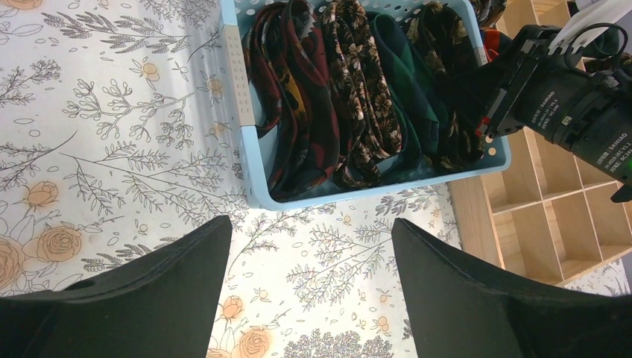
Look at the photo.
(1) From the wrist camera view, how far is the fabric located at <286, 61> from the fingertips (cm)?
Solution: About 20.6 cm.
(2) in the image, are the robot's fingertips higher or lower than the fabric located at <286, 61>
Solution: Lower.
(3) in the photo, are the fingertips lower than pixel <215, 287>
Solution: No.
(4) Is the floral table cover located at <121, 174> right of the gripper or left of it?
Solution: Left.
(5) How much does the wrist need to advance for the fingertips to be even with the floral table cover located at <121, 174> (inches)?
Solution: About 3.6 in.
